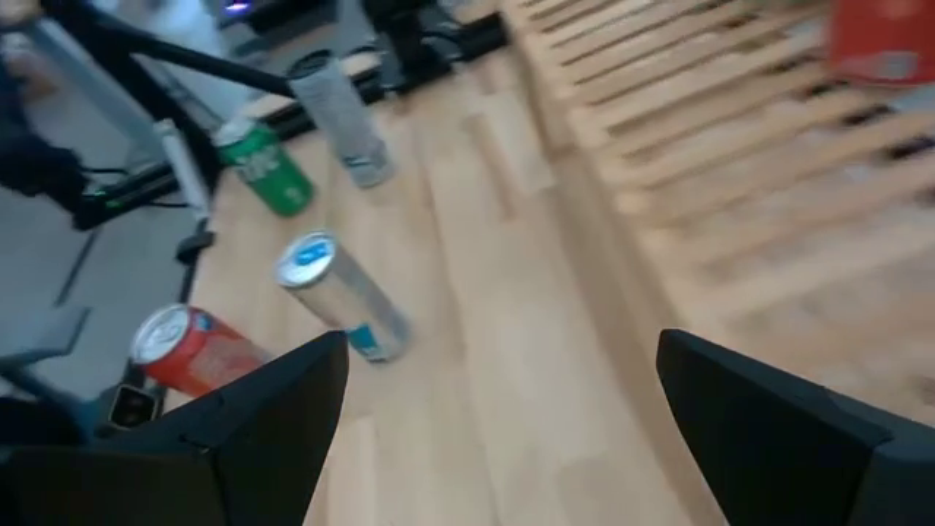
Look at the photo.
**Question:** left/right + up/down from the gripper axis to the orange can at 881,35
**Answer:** 17.2 cm to the right, then 7.7 cm up

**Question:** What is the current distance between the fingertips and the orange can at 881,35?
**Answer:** ~23.1 cm

